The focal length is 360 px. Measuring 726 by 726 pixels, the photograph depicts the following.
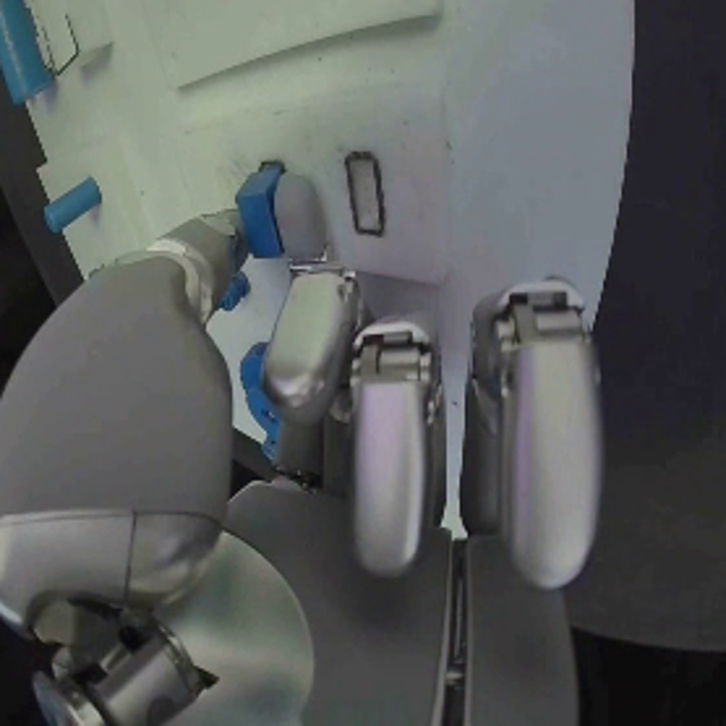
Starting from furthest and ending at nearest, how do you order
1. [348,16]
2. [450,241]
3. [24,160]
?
[24,160] > [450,241] > [348,16]

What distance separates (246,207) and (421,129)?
61 mm

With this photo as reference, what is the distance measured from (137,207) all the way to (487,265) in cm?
19.1

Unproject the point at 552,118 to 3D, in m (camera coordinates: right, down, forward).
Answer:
(0.058, -0.052, 0.089)

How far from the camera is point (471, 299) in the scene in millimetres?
133

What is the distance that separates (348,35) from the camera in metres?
0.093

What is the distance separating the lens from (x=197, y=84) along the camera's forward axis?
0.118 m

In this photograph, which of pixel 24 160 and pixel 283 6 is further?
pixel 24 160

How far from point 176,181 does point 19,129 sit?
0.233 metres

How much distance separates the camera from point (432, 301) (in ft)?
0.463

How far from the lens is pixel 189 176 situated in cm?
14.5

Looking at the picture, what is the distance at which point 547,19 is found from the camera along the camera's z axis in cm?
7.4

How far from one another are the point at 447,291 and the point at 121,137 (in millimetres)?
181

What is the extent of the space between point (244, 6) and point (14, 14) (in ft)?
0.590

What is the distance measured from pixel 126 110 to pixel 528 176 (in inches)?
7.31

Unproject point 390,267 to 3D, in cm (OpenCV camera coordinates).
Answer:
(1.0, -2.7, 13.1)

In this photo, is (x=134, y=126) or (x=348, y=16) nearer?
(x=348, y=16)

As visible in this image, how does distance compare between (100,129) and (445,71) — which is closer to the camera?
(445,71)

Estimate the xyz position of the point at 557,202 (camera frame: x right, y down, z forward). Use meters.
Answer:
(0.062, -0.036, 0.102)

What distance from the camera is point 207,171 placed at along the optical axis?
139 mm

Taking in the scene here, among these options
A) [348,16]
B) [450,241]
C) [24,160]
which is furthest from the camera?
[24,160]

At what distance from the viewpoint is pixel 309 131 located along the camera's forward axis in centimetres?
11.2

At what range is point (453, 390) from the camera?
0.163 meters
